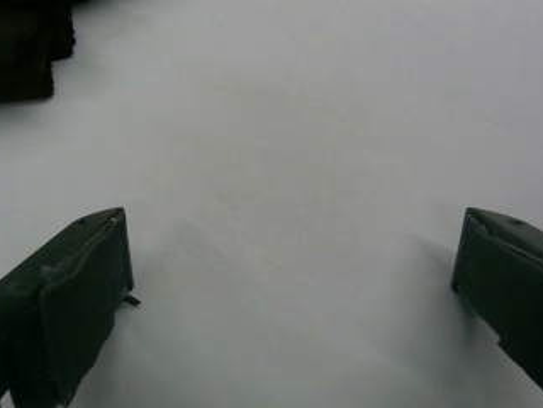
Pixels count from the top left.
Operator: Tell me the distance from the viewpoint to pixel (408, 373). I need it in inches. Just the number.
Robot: 4
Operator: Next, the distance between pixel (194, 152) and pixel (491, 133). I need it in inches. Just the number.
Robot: 4
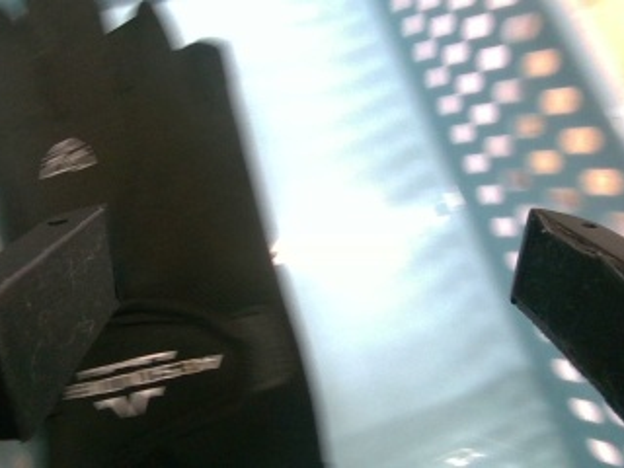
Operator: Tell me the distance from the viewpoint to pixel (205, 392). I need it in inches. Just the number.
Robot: 5
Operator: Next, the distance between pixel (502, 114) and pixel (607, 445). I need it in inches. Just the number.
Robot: 5
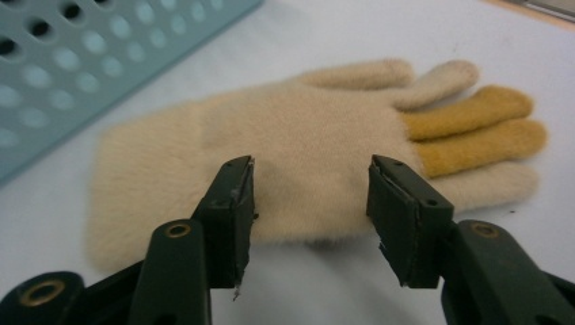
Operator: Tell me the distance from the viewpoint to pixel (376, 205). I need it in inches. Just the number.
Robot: 3
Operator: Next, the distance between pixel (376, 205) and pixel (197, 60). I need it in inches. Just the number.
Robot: 6
